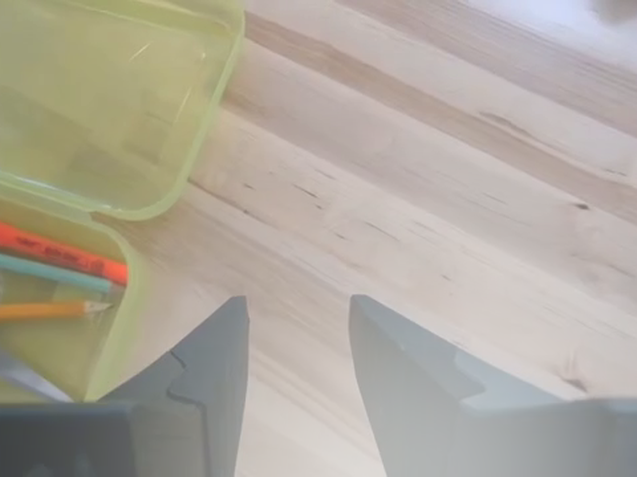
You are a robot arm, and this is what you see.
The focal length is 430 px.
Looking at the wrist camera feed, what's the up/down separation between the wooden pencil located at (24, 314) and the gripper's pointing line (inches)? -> 2.4 down
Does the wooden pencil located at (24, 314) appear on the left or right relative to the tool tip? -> left
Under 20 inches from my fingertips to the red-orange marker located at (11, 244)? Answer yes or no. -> yes
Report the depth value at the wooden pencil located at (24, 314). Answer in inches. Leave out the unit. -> 8.8
